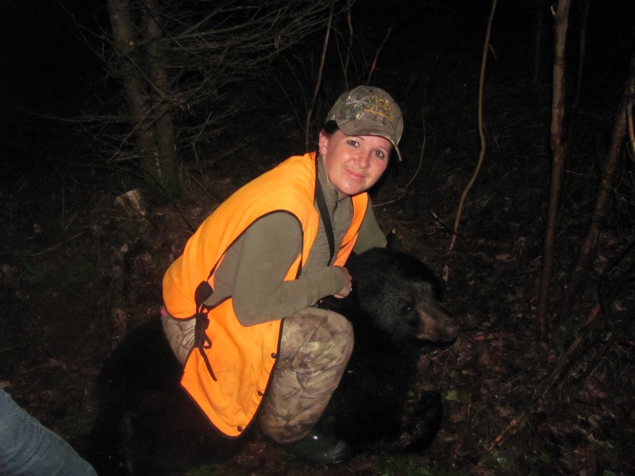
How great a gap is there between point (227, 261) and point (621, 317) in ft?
9.66

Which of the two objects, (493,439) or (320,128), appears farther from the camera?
(320,128)

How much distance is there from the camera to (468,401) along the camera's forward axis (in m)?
3.46

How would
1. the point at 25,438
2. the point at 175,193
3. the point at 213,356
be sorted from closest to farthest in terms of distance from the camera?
1. the point at 25,438
2. the point at 213,356
3. the point at 175,193

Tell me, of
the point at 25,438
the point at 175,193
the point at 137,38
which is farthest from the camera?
the point at 175,193

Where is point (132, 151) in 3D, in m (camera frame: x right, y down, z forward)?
(-2.07, -0.96, 5.05)

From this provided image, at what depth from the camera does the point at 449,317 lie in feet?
10.7

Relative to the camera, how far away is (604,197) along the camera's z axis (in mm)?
2971

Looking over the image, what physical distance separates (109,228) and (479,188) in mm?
4299

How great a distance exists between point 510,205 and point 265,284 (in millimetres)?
3309

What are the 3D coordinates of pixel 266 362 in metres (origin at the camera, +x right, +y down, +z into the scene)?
(-0.29, 0.71, 2.59)

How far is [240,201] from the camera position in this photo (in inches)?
97.0

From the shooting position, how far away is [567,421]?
311 cm

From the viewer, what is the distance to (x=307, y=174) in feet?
8.45

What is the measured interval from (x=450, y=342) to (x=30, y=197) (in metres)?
5.71

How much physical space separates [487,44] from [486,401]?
8.78ft

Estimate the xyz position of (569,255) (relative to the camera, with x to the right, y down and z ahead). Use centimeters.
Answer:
(223, 15, 398)

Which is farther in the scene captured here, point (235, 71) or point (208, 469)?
point (235, 71)

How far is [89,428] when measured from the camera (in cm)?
354

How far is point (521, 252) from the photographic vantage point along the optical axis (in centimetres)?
419

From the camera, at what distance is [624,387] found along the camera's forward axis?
123 inches

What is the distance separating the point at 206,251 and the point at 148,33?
10.3 feet

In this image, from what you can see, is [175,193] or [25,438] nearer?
[25,438]
